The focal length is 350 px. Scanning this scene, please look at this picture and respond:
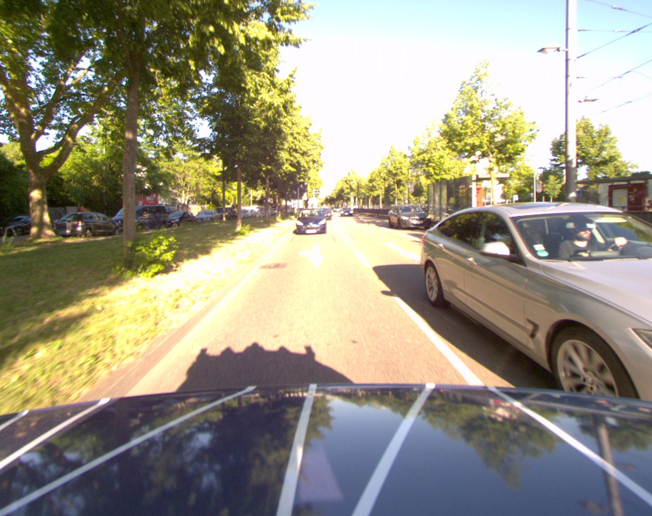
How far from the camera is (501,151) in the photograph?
16.8 m

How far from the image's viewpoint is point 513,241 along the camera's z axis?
5023 millimetres

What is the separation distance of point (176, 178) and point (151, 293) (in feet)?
179

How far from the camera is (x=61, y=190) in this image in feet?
105

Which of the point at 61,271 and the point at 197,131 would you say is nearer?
the point at 61,271

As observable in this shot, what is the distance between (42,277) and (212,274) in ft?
11.8

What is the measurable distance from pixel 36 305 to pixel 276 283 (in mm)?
4244

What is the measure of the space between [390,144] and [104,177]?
2967cm

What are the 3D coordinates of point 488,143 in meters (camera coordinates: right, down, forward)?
(7.26, -5.13, 15.18)

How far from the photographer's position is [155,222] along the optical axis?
23939mm

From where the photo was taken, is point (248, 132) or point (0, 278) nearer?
point (0, 278)

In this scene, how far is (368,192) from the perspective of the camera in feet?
178

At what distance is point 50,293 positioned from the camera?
245 inches

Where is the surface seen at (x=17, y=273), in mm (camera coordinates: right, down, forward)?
(-7074, 335, 7822)

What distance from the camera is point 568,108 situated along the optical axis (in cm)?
1155

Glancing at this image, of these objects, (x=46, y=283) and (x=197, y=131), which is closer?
(x=46, y=283)

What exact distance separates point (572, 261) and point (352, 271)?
18.3ft

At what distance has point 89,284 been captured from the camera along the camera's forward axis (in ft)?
22.8

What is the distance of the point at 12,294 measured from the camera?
6.14 metres

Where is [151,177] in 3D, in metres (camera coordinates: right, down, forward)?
(-18.88, -8.65, 36.04)

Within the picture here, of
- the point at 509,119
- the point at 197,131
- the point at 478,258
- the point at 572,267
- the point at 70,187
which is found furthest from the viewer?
the point at 70,187

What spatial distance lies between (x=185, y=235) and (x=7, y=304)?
12.6 metres

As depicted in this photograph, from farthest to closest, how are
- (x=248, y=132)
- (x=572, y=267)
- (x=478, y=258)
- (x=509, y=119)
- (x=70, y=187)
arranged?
(x=70, y=187), (x=509, y=119), (x=248, y=132), (x=478, y=258), (x=572, y=267)
